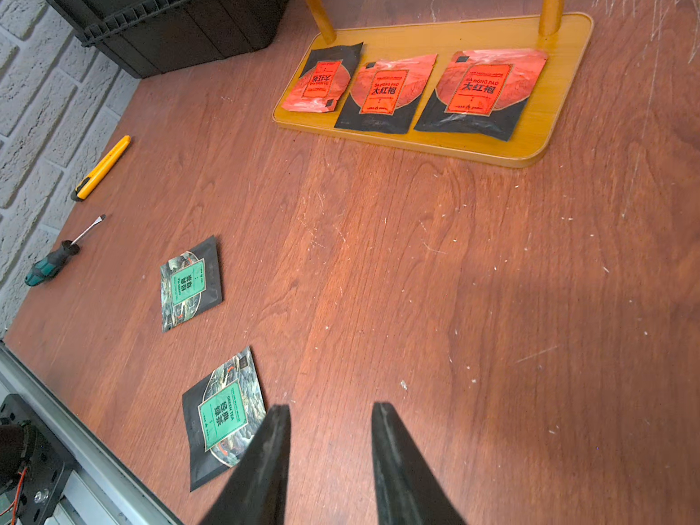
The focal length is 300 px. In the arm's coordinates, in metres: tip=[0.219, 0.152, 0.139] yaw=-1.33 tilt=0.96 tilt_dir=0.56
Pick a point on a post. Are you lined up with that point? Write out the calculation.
Post: pixel (321, 24)
Going straight down, the gripper lands at: (416, 409)
Offset right in the picture: about -0.064 m
Offset up in the picture: about 0.389 m
Picture right, in the arm's axes = (cos(yaw), sin(yaw)) = (cos(-1.33), sin(-1.33)) = (0.238, -0.971)
Picture up, in the arm's axes = (-sin(yaw), cos(yaw)) = (0.971, 0.238)
Move = offset right * picture right + offset up * picture up = -0.064 * (0.238, -0.971) + 0.389 * (0.971, 0.238) = (0.362, 0.155) m
New position = tip + move = (0.219, 0.152) + (0.362, 0.155) = (0.581, 0.307) m
Length of the move = sqrt(0.362^2 + 0.155^2) = 0.394 m
Lined up (within 0.02 m)? 0.394 >= 0.02, so no
